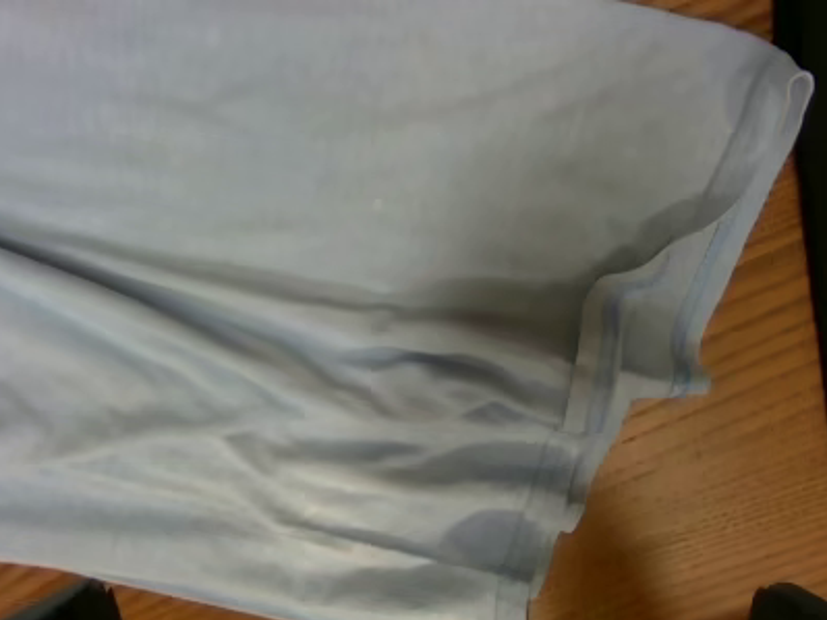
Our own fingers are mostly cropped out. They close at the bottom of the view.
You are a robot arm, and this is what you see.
Q1. What distance lies between the fabric at (255, 268) and the tips of the gripper?
[A] 42 mm
[B] 231 mm
[C] 130 mm
[D] 74 mm
A1. B

